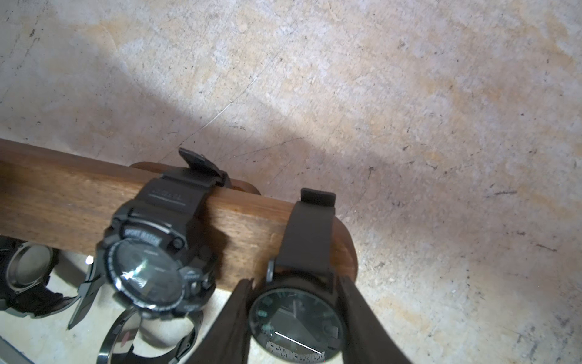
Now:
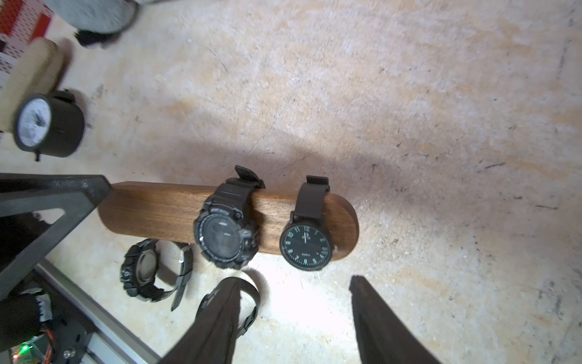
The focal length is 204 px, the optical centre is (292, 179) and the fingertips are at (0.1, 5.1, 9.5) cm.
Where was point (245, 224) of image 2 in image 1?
[192, 257]
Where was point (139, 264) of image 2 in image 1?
[15, 263]
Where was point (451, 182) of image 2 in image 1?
[455, 205]
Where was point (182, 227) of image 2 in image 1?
[72, 230]
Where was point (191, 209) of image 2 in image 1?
[89, 205]
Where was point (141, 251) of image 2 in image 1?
[19, 243]
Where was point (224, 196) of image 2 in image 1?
[155, 204]
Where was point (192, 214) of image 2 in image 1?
[91, 213]
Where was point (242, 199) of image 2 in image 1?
[189, 212]
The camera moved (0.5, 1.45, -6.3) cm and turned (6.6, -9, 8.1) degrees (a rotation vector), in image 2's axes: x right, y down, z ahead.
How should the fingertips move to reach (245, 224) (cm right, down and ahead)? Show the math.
In image 1: (192, 257)
Lens distortion: small
With the camera's turn undone = (192, 257) rotated by (-6.6, 9, -8.1) degrees = (238, 291)
Shift in y = 291 − 224 = 67 px
Pixels from centre = 291 − 179 = 112 px
Depth = (focal length × move down − pixels from centre × move ahead) ÷ shift = (204 × 1.45 − 112 × (-6.3)) ÷ 67 = (295.8 − (-705.6)) ÷ 67 = 1001.4 ÷ 67 = 14.9 cm
Right of the camera ≈ -3.4 cm
Down from the camera ≈ 3.1 cm
From the fingertips = (right, down, depth) − fingertips = (-3.4, 3.1, 14.9) − (0.1, 5.1, 9.5) = (-3.5, -2.0, 5.4) cm
Would closing now pinch that exact spot? no
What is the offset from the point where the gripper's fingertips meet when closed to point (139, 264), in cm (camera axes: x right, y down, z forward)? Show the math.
In image 1: (15, 263)
Lens distortion: small
With the camera's turn undone = (15, 263) rotated by (-6.6, 9, -8.1) degrees = (92, 307)
Shift in x = 92 − 139 = -47 px
Pixels from centre = 92 − 292 = -200 px
Depth = (focal length × move right − pixels from centre × move ahead) ÷ shift = (204 × 0.5 − (-200) × (-6.3)) ÷ (-47) = (102 − 1260) ÷ (-47) = -1158 ÷ (-47) = 24.6 cm
Right of the camera ≈ -18.5 cm
Down from the camera ≈ 9.7 cm
From the fingertips = (right, down, depth) − fingertips = (-18.5, 9.7, 24.6) − (0.1, 5.1, 9.5) = (-18.6, 4.6, 15.1) cm
Would closing now pinch that exact spot? no
